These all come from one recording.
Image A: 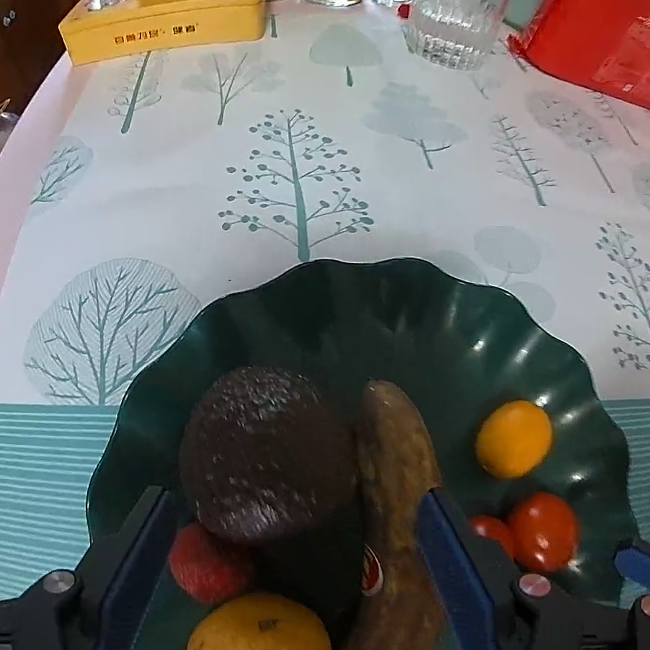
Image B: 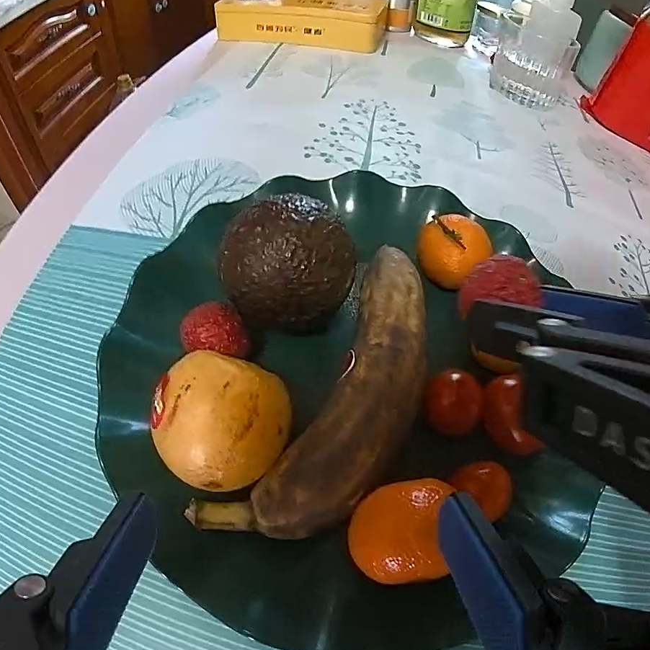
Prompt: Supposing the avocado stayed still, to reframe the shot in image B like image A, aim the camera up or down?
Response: up

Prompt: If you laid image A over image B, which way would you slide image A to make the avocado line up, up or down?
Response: up

